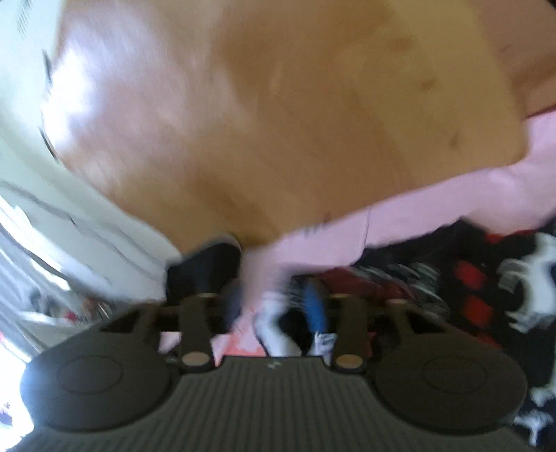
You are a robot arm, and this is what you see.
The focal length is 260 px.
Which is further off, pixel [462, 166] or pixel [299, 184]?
Pixel [299, 184].
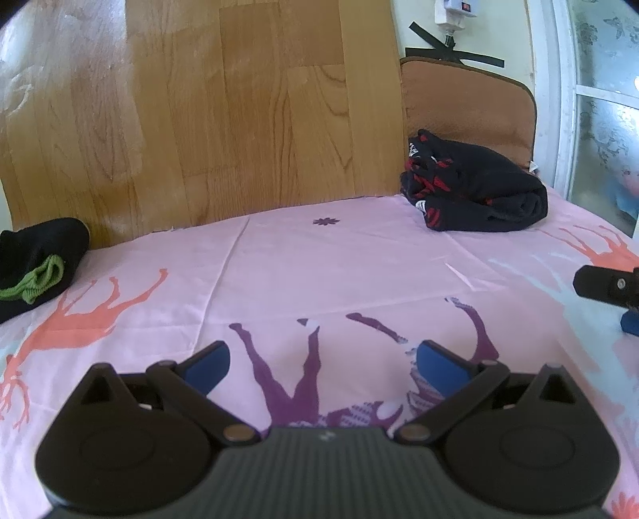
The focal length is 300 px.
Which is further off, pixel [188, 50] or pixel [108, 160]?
Pixel [108, 160].
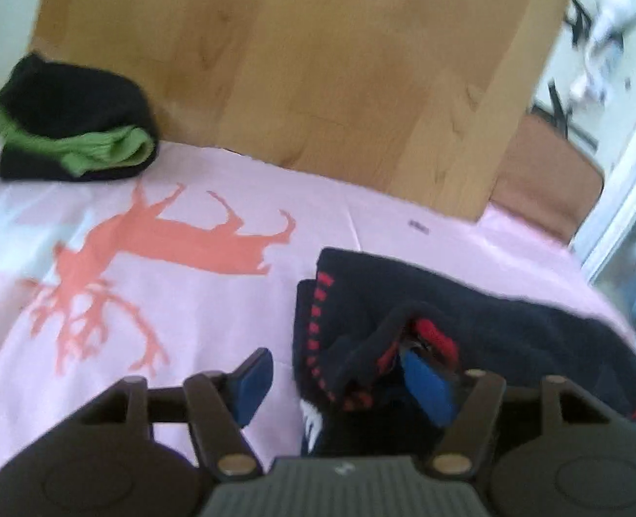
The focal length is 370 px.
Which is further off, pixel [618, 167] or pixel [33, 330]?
Pixel [618, 167].
